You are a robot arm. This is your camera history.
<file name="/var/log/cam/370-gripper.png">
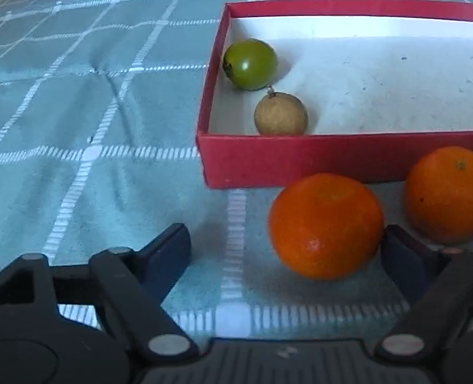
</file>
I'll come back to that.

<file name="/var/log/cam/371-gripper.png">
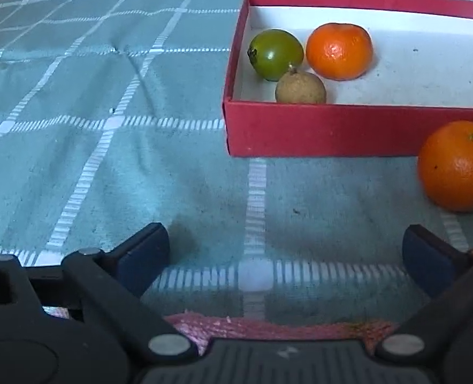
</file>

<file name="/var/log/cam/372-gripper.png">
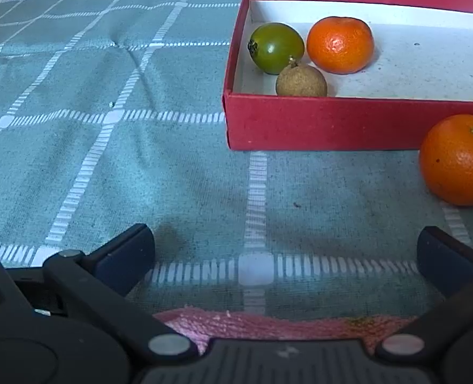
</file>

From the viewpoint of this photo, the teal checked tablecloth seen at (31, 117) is 0.24 metres away.
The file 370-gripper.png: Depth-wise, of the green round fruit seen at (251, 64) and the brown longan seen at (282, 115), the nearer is the brown longan.
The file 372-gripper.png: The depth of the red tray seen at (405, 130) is 0.18 metres.
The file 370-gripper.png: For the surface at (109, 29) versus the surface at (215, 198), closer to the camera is the surface at (215, 198).
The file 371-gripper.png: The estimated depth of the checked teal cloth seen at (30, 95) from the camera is 0.27 metres.
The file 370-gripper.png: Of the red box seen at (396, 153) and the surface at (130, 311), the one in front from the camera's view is the surface at (130, 311).
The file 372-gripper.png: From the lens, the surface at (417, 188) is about 0.18 metres away.
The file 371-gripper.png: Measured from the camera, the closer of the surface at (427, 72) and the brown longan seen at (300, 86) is the brown longan seen at (300, 86).
